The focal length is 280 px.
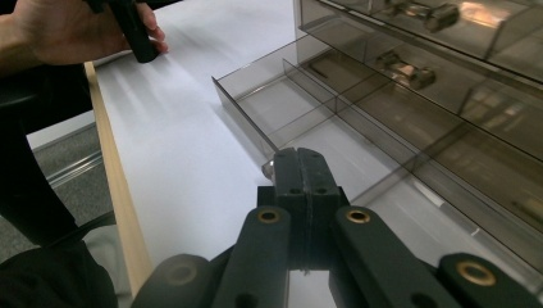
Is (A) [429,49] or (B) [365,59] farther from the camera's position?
(B) [365,59]

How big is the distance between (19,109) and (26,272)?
183mm

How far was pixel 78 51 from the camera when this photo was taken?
316 mm

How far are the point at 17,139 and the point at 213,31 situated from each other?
0.935ft

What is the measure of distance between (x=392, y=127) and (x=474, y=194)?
66 mm

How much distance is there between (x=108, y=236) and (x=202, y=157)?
0.712 ft

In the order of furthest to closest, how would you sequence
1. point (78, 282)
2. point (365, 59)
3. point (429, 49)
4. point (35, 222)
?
point (35, 222) → point (78, 282) → point (365, 59) → point (429, 49)

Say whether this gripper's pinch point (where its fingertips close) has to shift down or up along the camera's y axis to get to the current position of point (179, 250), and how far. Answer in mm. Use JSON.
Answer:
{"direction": "down", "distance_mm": 49}

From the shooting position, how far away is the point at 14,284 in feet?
0.817

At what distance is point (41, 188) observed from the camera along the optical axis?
404 millimetres

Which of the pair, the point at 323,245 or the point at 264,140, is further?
the point at 264,140

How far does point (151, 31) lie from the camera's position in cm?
30.5

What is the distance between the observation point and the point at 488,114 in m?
0.134

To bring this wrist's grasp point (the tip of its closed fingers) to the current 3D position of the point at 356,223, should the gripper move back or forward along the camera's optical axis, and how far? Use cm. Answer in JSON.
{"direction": "back", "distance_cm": 4.6}

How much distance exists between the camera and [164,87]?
0.285 m

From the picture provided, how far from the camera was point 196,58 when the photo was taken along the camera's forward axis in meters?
0.314

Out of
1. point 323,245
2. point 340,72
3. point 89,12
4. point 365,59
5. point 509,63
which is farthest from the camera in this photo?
point 89,12

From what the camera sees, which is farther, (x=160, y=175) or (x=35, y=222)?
(x=35, y=222)

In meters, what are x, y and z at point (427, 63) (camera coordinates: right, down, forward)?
(0.085, -0.049, 0.150)

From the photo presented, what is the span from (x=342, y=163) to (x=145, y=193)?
0.461 feet

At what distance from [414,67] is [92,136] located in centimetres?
159.8

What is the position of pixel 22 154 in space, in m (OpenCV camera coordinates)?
(-0.327, 0.000, 0.364)

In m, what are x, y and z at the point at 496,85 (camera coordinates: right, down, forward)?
(0.102, -0.031, 0.125)

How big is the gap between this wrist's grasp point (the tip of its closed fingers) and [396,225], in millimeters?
81

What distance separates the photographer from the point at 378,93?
0.217 m

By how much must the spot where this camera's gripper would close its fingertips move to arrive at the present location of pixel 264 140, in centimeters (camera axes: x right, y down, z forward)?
(-1.3, -1.8, 8.1)

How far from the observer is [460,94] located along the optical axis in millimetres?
141
